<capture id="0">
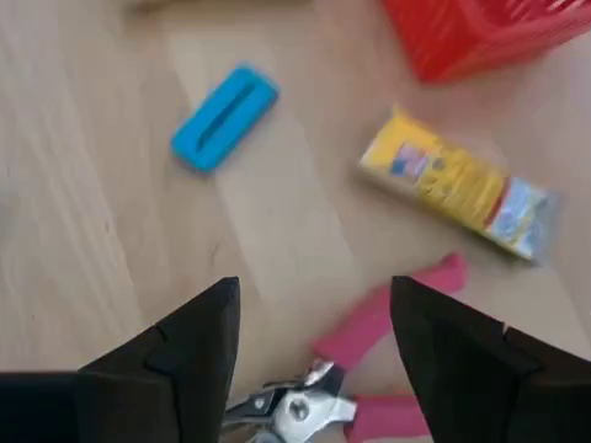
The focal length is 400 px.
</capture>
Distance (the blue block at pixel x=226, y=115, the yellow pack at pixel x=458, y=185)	11 centimeters
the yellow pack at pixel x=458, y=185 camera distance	18 centimeters
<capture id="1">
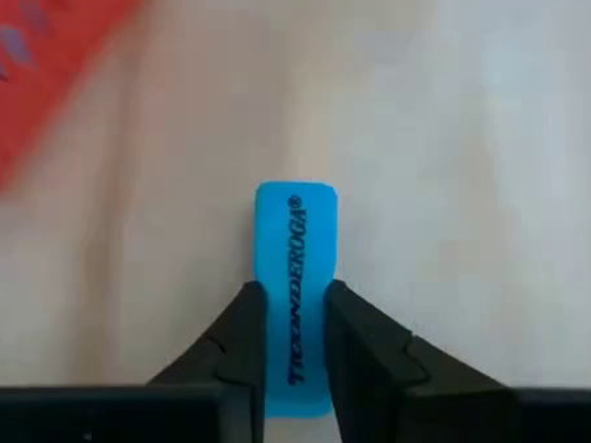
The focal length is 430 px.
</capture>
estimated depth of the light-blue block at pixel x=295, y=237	10 centimeters
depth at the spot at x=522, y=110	14 centimeters
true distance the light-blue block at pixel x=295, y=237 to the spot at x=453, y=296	5 centimeters
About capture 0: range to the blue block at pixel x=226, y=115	18 centimeters
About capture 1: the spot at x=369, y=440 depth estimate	7 centimeters
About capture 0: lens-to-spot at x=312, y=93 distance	20 centimeters
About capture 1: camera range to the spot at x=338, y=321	9 centimeters
